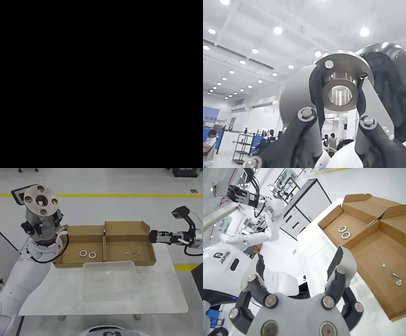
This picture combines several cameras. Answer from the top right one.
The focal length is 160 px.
Of pixel (240, 36) and the hub at (344, 71), the camera is farther from pixel (240, 36).
Between pixel (371, 11) and pixel (233, 24), the nearer to the camera turns out to be pixel (371, 11).
From the camera's viewpoint, the farther of pixel (224, 81) and pixel (313, 145) is pixel (224, 81).
